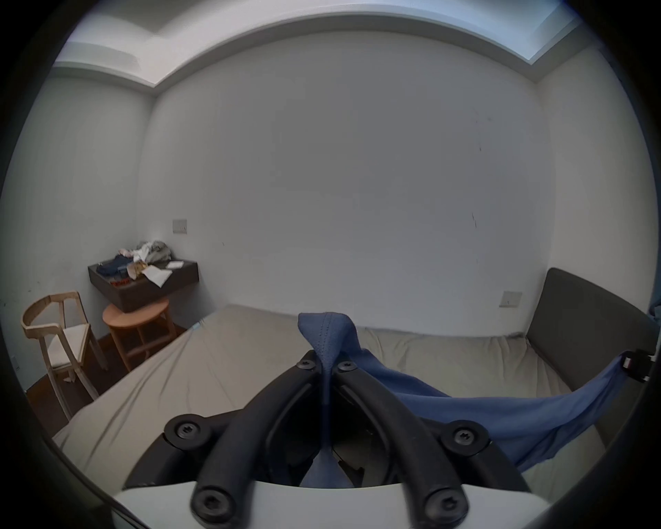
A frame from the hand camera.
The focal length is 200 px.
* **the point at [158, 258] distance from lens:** 1.008 m
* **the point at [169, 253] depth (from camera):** 1.132 m
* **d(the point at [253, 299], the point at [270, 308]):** 0.119 m
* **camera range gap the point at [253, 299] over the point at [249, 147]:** 0.213 m
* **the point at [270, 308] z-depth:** 1.107 m
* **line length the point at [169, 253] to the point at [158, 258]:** 0.132 m
